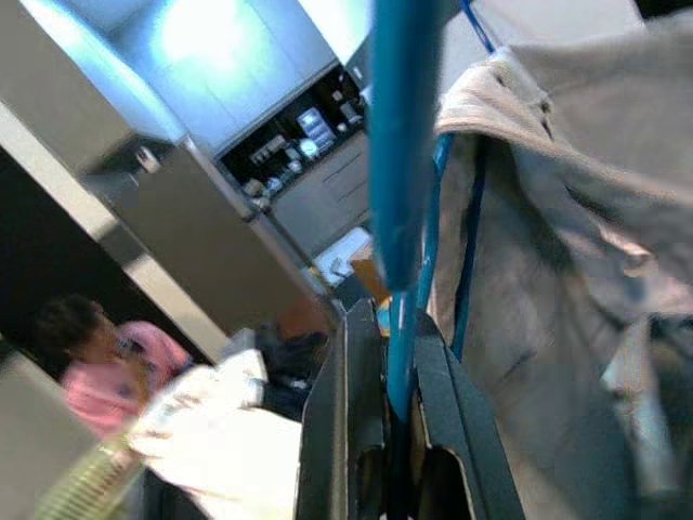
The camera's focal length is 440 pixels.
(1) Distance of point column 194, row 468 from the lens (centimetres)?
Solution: about 56.8 centimetres
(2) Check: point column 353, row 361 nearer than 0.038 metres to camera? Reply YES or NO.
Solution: NO
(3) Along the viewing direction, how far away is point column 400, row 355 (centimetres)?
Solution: about 6.9 centimetres
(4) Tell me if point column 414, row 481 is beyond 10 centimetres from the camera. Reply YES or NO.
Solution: NO
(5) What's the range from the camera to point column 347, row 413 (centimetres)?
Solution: about 6.7 centimetres
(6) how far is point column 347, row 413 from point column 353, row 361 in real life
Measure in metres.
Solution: about 0.011 metres
